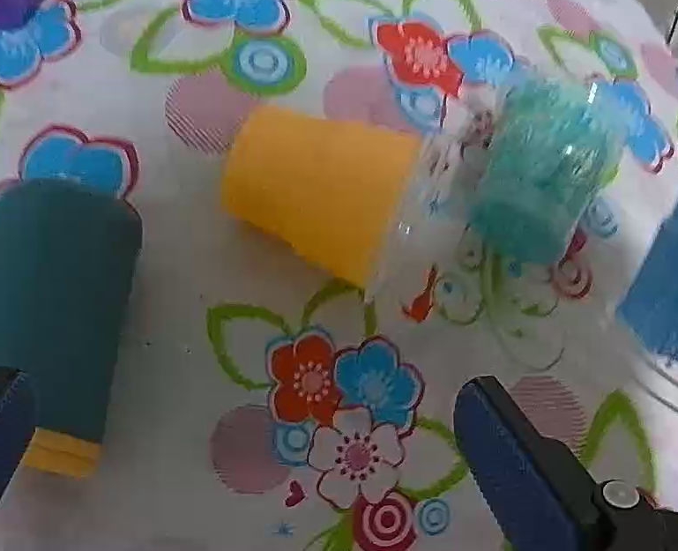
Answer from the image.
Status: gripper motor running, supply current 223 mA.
[request] Distance, the teal cup at (536, 171) to the point at (145, 492) (cm)?
[reply] About 21.6 centimetres
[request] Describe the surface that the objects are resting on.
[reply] The objects are on a white cloth or covering printed with colorful flowers, leaves and circles.
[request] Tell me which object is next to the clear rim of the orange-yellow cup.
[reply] A translucent green cup-like object is next to the clear rim of the orange-yellow cup.
[request] Would the orange cup at (316, 197) be more than 30 centimetres from the camera in this shot?
[reply] No
[request] If you measured from the camera, would the dark green cup at (38, 312) or the teal cup at (536, 171) be closer?
[reply] The dark green cup
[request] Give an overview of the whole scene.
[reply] Several colorful cup-like objects lie on a white floral-patterned surface, including an orange-yellow one, a green translucent one and a dark teal one with a yellow band. Part of a blue object shows at the right edge, and dark gripper fingers reach in from the bottom of the view.
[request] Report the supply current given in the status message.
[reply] The supply current is 223 mA.
